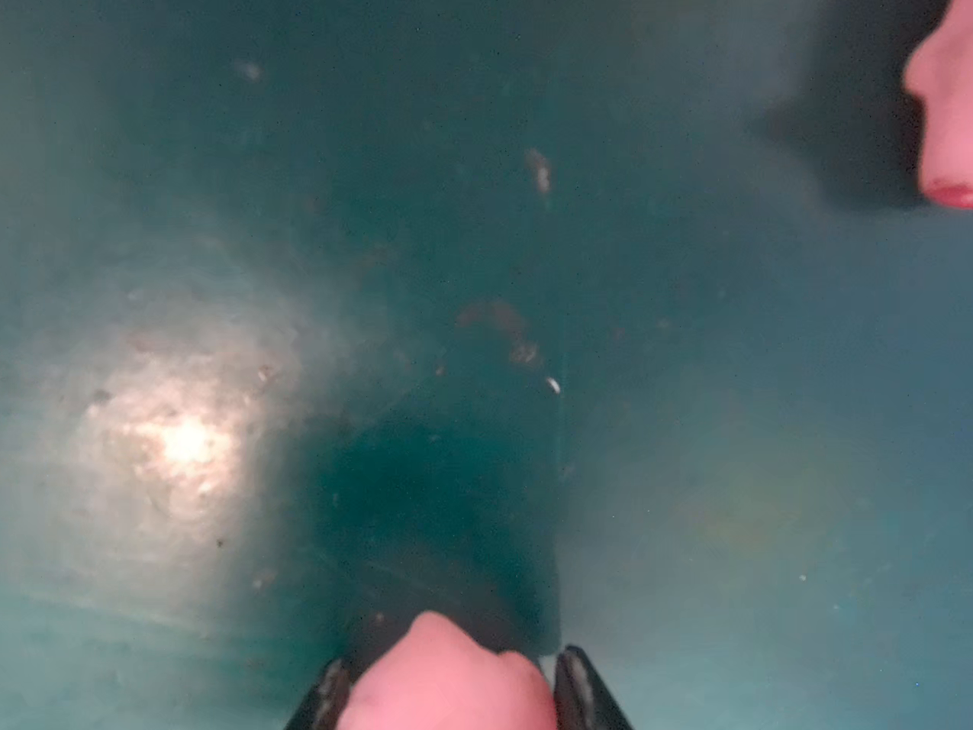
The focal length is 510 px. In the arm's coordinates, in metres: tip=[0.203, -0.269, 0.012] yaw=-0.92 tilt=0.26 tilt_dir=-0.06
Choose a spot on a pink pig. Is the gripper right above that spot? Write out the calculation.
Pink pig: at (445, 715)
Where the gripper would land: (451, 663)
Gap right in the image ≈ -0.003 m
Gap up in the image ≈ 0.002 m
Image right, in the arm's axes = (cos(yaw), sin(yaw)) = (cos(-0.92), sin(-0.92)) = (0.606, -0.796)
Image up, in the arm's axes = (-sin(yaw), cos(yaw)) = (0.796, 0.606)
Move = gap right × image right + gap up × image up = -0.003 × (0.606, -0.796) + 0.002 × (0.796, 0.606) = (0.000, 0.004) m
New position = tip + move = (0.203, -0.269) + (0.000, 0.004) = (0.203, -0.265) m
Distance to move = √(0.000² + 0.004²) = 0.004 m
Lined up (within 0.02 m)? 0.004 < 0.02, so yes
